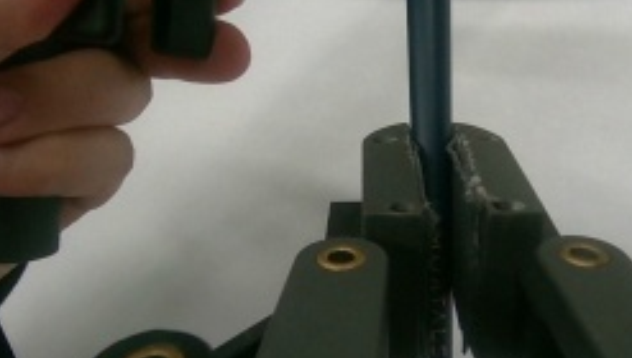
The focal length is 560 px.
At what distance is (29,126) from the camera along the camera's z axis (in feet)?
0.45

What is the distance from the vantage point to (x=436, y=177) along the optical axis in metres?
0.10

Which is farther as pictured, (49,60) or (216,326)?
(216,326)

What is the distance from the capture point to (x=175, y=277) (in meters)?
0.26

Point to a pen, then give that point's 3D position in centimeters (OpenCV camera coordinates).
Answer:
(428, 37), at (1.9, -2.3, 9.1)

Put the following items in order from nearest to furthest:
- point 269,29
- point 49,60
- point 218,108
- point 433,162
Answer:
point 433,162 < point 49,60 < point 218,108 < point 269,29

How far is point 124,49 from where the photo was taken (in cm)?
15.7

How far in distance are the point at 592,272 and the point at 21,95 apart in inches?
4.84

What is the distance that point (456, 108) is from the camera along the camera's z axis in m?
0.22

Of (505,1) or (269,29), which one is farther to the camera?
(269,29)

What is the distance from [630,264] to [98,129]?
0.426 feet

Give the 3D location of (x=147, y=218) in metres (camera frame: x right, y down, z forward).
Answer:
(-0.089, 0.021, 0.312)

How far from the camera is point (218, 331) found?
0.713 ft

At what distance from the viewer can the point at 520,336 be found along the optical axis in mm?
79

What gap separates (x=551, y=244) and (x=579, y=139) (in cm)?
11.5

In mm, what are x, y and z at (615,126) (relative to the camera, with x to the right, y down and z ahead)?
(96, -17, 168)

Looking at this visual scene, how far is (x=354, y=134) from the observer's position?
25.1 cm
